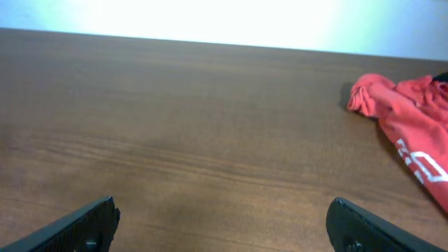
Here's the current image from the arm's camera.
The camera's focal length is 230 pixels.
the red cloth near (408, 105) lateral side relative to the gripper: right
forward gap from the fingertips along the tool axis to the red cloth near (408, 105): 24.0 cm
